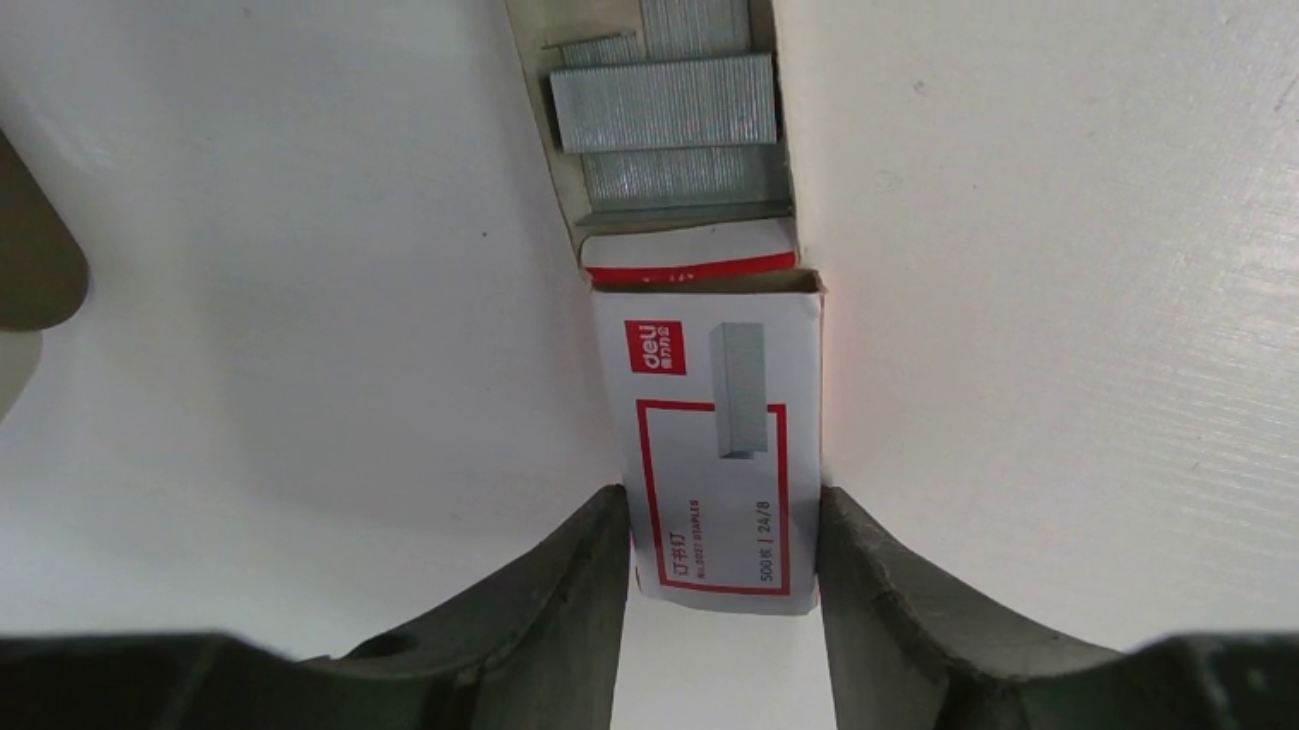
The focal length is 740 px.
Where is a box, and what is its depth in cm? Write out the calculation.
Location: (708, 326)
Edge pixels: (617, 432), (820, 413)
Size in the image = sqrt((820 - 617)^2 + (432 - 413)^2) = 204 px
True size: about 3.7 cm
Depth = focal length * true size / size in the image = 740 * 3.7 / 204 = 13.4 cm
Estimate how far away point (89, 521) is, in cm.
20.9
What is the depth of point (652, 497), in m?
0.143
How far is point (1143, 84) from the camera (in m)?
0.103
